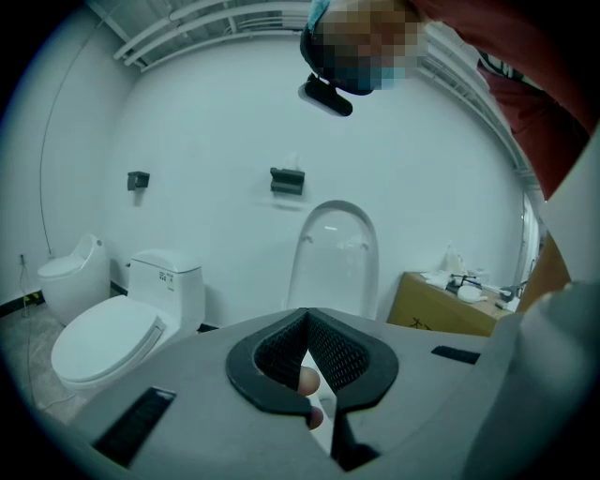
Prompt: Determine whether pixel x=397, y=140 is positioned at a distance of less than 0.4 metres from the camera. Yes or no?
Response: No.

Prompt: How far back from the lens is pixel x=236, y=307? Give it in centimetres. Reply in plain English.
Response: Seen from the camera, pixel x=236, y=307 lies at a depth of 75.5 centimetres.

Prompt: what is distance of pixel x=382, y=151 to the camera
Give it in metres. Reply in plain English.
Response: Seen from the camera, pixel x=382, y=151 lies at a depth of 0.695 metres.

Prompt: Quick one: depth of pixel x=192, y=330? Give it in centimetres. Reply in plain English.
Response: The distance between the lens and pixel x=192, y=330 is 46.7 centimetres.

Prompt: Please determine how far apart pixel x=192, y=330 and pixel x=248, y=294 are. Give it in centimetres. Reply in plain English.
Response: The actual distance between pixel x=192, y=330 and pixel x=248, y=294 is close to 34.7 centimetres.

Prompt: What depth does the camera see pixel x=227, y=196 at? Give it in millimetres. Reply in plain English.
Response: Pixel x=227, y=196 is at a depth of 684 millimetres.

